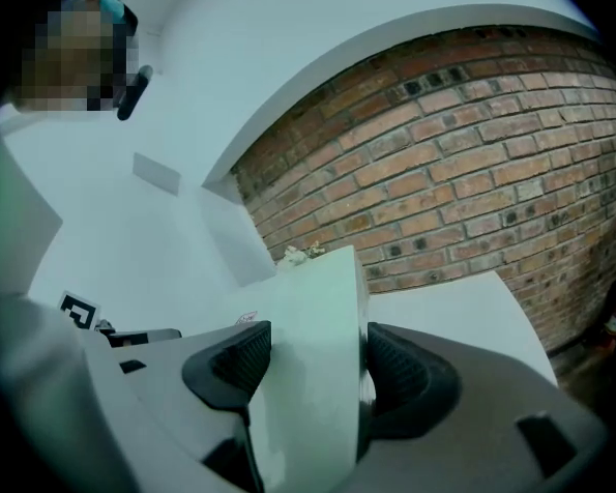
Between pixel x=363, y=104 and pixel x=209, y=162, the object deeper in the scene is pixel x=209, y=162.
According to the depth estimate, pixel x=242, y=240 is sixty-six centimetres from the camera.
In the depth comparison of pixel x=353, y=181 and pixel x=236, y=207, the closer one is pixel x=353, y=181.
